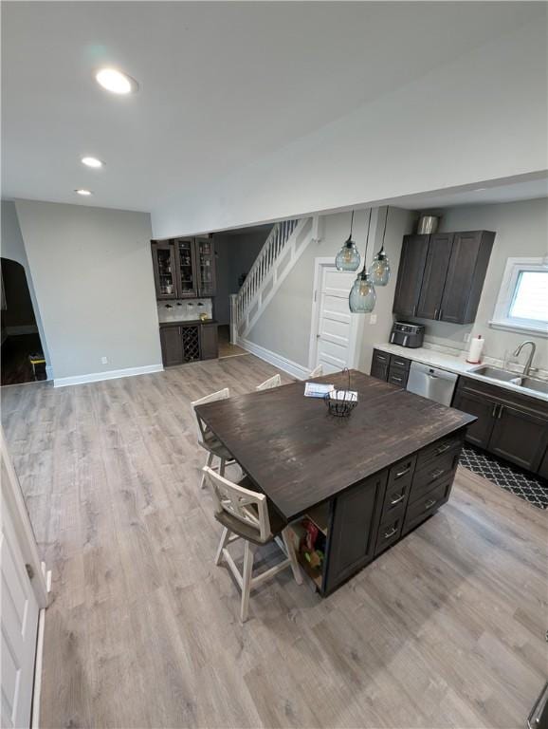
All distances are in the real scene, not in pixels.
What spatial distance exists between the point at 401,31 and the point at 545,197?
120 inches

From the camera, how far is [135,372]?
546 centimetres

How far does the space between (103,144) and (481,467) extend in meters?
4.44

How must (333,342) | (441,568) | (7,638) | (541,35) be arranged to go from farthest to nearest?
1. (333,342)
2. (441,568)
3. (7,638)
4. (541,35)

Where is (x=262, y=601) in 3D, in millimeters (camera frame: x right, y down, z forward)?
(-76, 1512, 1856)

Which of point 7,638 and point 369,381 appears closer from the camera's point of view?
point 7,638

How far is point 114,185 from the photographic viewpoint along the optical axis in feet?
10.3

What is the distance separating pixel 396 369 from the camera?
3.99 m

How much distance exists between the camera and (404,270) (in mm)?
3975

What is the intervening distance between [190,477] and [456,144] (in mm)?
3089

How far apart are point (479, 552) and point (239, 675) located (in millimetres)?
1872

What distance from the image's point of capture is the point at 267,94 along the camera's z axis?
4.60 ft

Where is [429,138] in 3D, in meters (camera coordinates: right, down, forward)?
(0.70, -1.01, 1.30)

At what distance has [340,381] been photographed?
3.00 metres

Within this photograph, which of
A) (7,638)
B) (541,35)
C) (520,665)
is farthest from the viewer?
(520,665)

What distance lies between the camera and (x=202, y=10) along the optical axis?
0.93 meters

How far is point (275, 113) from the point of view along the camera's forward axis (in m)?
1.58

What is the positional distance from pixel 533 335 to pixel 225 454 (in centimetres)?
350

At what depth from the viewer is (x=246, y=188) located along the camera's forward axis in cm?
245

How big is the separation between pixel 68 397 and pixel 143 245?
2.75 metres

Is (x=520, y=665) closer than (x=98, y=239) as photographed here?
Yes

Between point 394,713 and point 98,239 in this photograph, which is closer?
point 394,713

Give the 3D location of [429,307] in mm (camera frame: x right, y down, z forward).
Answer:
(2033, -752, 3811)
